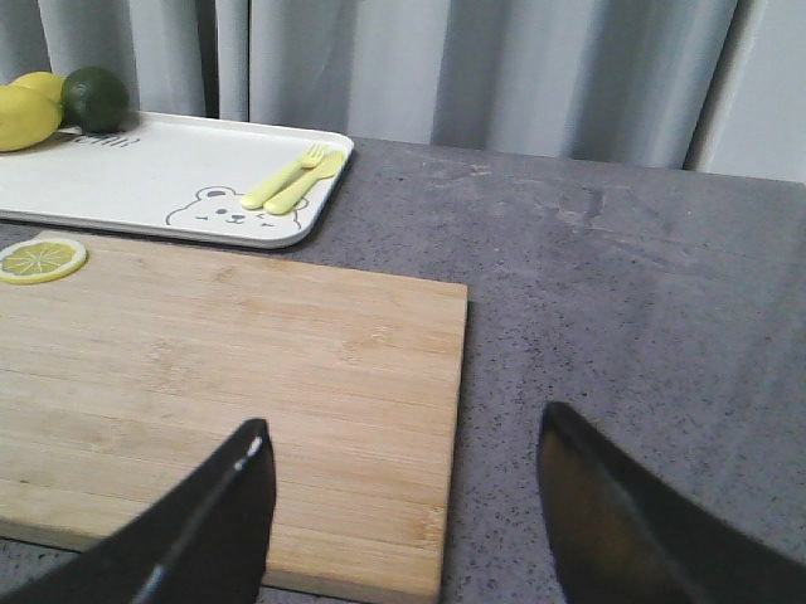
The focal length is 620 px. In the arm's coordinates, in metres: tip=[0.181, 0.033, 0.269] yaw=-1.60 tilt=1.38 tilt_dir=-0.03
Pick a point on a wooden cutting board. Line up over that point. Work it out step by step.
Wooden cutting board: pixel (139, 357)
Spot straight below the gripper: below the picture
Error right in the picture ~ -0.150 m
Error up in the picture ~ 0.200 m
Picture right, in the arm's axes = (cos(yaw), sin(yaw)) = (cos(-1.60), sin(-1.60)) = (-0.029, -1.000)
Picture up, in the arm's axes = (-sin(yaw), cos(yaw)) = (1.000, -0.029)
Move = error right * picture right + error up * picture up = -0.150 * (-0.029, -1.000) + 0.200 * (1.000, -0.029) = (0.204, 0.144) m
Goal = tip + move = (0.181, 0.033) + (0.204, 0.144) = (0.385, 0.177) m
Length of the move = sqrt(0.204**2 + 0.144**2) = 0.250 m
Lined up before the move (within 0.02 m)? 0.250 >= 0.02, so no
